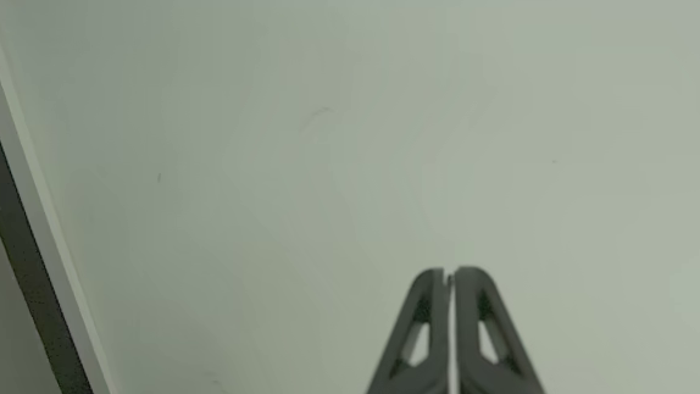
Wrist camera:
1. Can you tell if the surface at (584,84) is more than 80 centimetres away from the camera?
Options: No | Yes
No
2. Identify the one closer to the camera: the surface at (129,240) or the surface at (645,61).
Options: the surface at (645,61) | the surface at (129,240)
the surface at (645,61)
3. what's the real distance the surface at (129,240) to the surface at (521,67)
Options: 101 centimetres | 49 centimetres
49 centimetres
